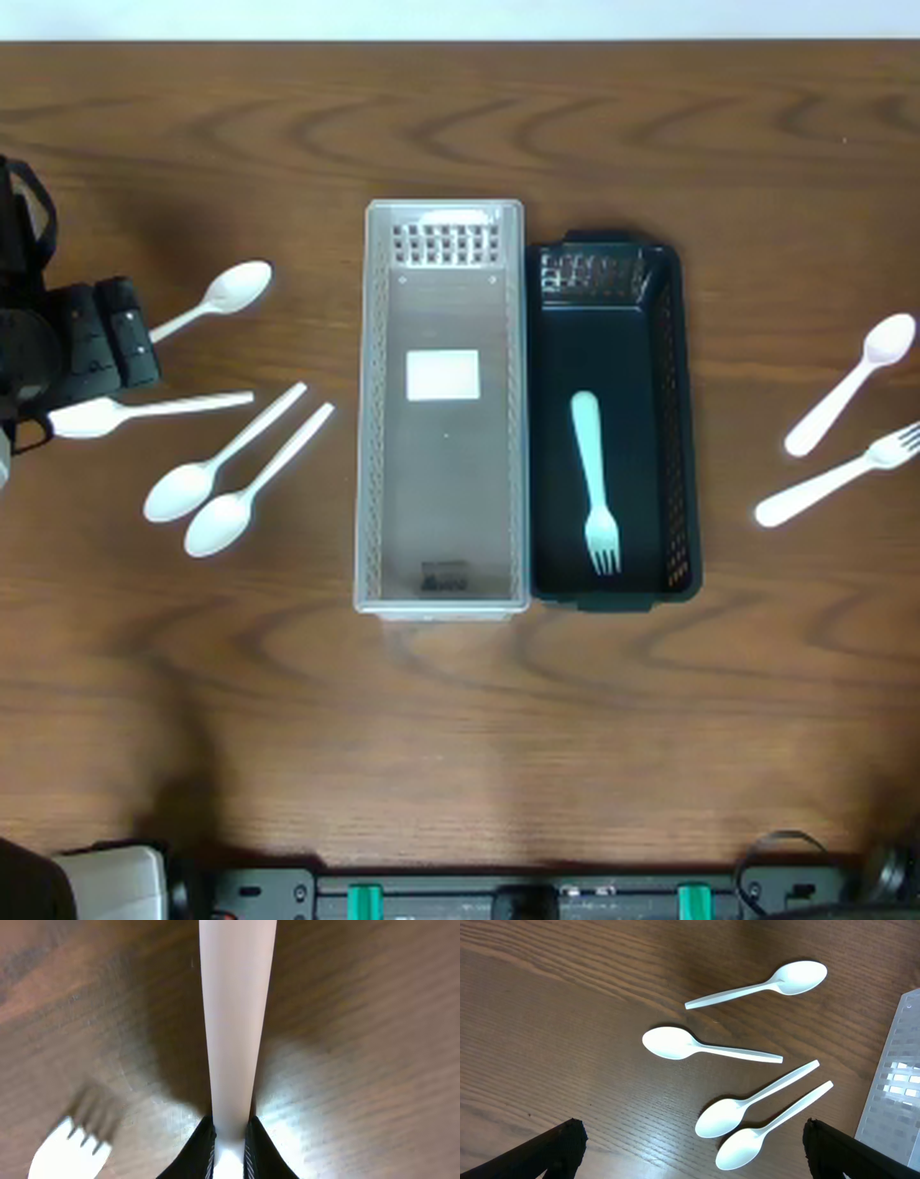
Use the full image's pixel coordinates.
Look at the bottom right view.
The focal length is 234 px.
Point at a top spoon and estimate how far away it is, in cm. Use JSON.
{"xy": [776, 984], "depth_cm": 28.0}
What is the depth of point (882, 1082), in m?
0.263
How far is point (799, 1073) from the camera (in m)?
0.282
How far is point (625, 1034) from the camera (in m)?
0.289
